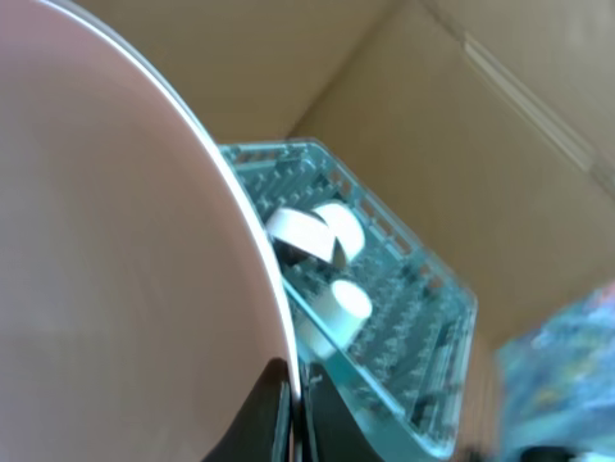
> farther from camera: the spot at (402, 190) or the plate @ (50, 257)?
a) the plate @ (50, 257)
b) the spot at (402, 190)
b
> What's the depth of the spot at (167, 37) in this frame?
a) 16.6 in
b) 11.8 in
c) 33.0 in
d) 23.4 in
d
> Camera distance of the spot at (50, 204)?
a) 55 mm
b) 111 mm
b
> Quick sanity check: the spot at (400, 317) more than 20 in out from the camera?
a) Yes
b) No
a
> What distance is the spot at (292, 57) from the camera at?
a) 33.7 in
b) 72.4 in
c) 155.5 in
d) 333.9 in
a
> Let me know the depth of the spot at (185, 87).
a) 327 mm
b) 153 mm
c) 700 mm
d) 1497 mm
c
